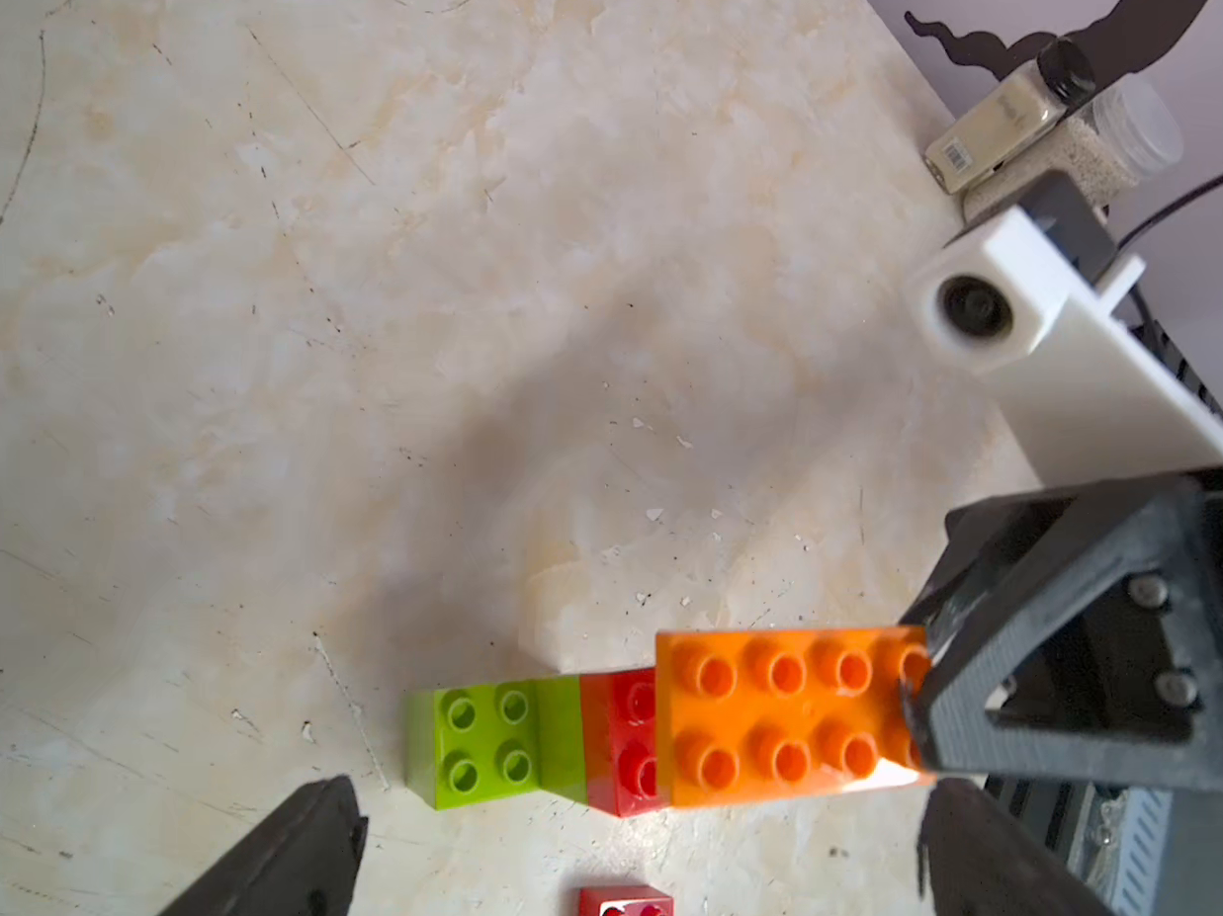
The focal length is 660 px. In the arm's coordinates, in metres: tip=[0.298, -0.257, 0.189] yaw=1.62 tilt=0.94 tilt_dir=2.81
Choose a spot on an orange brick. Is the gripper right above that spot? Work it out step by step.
Orange brick: at (782, 718)
Where the gripper would land: (444, 770)
Error right in the image ≈ 0.047 m
Error up in the image ≈ 0.013 m
Image right, in the arm's axes = (cos(yaw), sin(yaw)) = (cos(1.62), sin(1.62)) = (-0.049, 0.999)
Image up, in the arm's axes = (-sin(yaw), cos(yaw)) = (-0.999, -0.049)
Move = error right · image right + error up · image up = 0.047 · (-0.049, 0.999) + 0.013 · (-0.999, -0.049) = (-0.015, 0.046) m
New position = tip + move = (0.298, -0.257) + (-0.015, 0.046) = (0.283, -0.211) m
Length of the move = √((-0.015)² + 0.046²) = 0.048 m
Lined up (within 0.02 m)? 0.048 ≥ 0.02, so no
